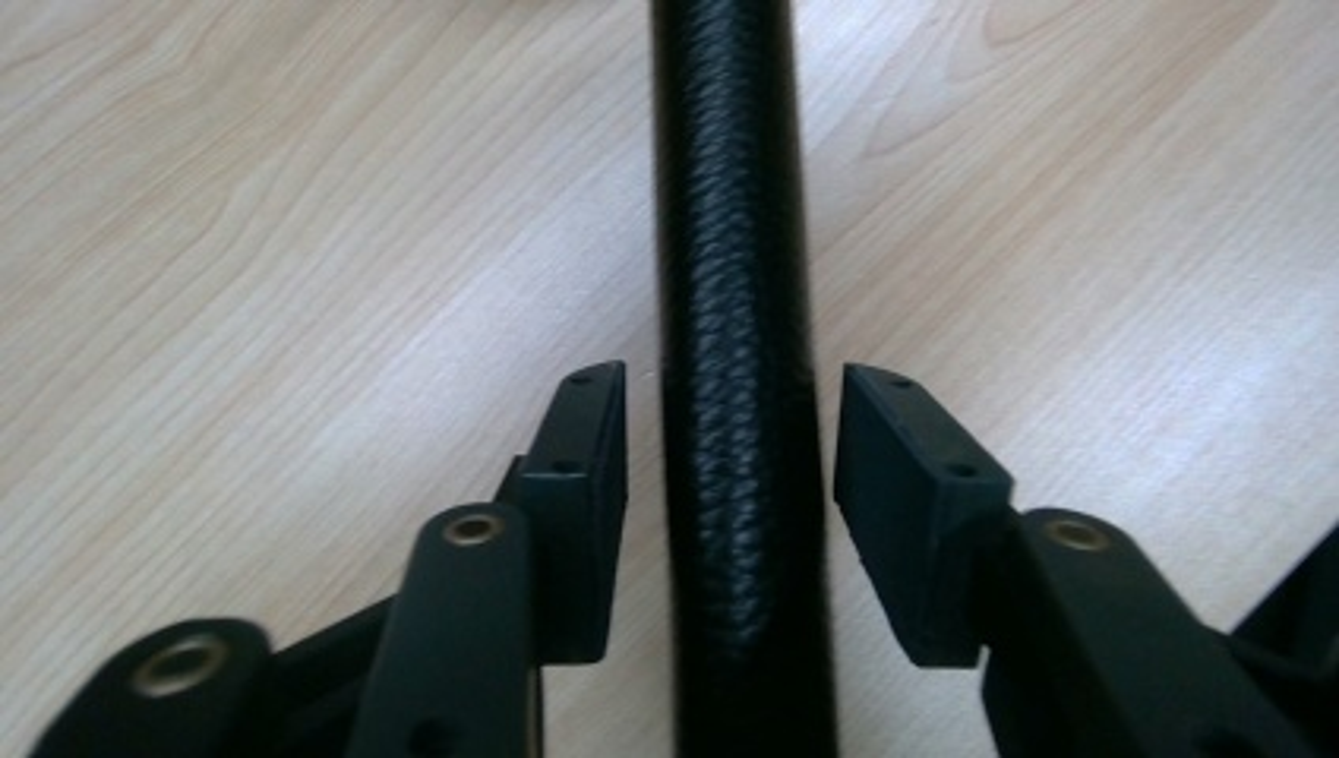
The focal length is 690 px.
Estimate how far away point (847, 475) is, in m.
0.104
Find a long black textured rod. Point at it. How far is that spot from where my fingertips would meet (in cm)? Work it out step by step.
Where the fingertips would meet: pixel (728, 425), depth ≈ 11.4 cm
Long black textured rod: pixel (756, 709), depth ≈ 8.2 cm
Forward = object depth − fingertip depth = 8.2 − 11.4 = -3.2 cm
Right of the fingertips ≈ 0.1 cm
Down from the fingertips ≈ 3.2 cm
Straight-line distance = √(forward² + right² + down²) = √((-3.2)² + 0.1² + 3.2²) = 4.5 cm
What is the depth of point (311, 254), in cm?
19.8
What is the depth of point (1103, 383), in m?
0.170
